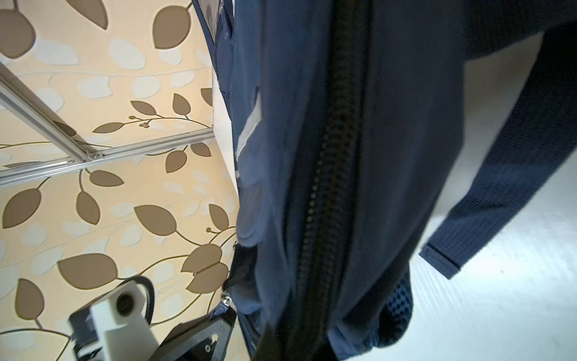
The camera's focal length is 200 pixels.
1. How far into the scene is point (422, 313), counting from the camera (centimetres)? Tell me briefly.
In this image, the depth of point (422, 313) is roughly 17.5cm.
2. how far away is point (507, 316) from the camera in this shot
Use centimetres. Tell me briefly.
Measured from the camera, point (507, 316) is 12.3cm away.
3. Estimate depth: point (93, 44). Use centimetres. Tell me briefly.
The estimated depth of point (93, 44) from the camera is 43.3cm.
